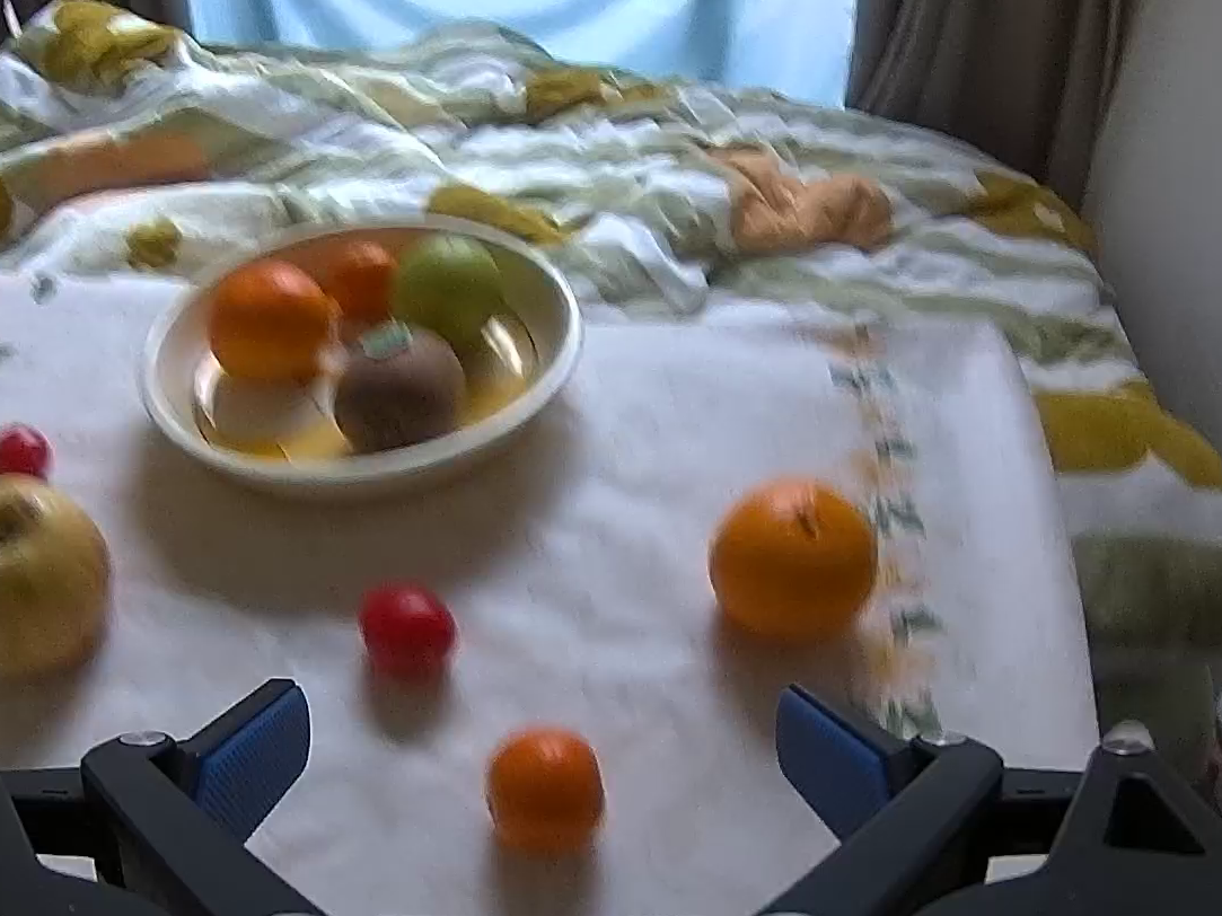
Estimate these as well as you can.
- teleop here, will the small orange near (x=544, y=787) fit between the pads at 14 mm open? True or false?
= False.
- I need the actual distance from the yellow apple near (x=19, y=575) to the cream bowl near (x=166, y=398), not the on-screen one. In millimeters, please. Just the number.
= 114
